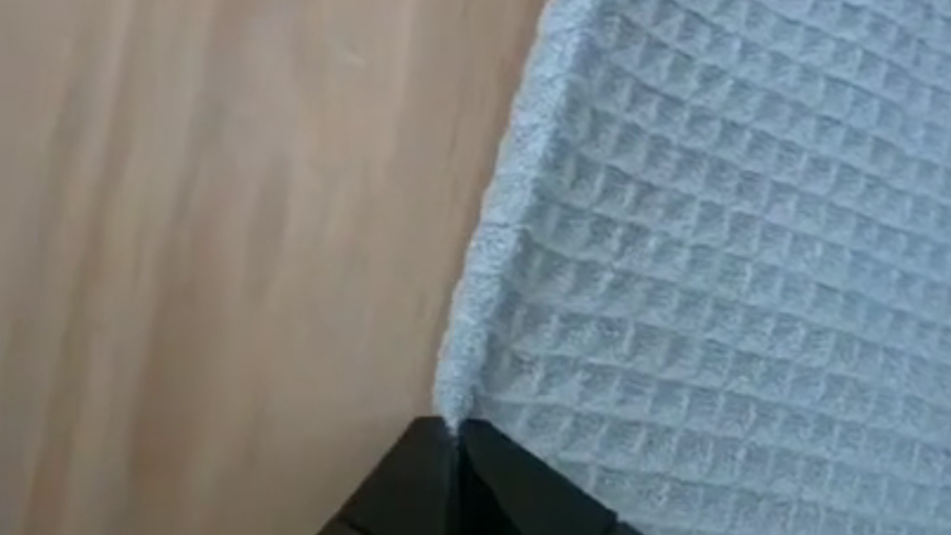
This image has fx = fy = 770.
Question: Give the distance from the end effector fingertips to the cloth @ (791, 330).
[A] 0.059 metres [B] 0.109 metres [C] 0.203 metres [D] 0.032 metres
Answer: A

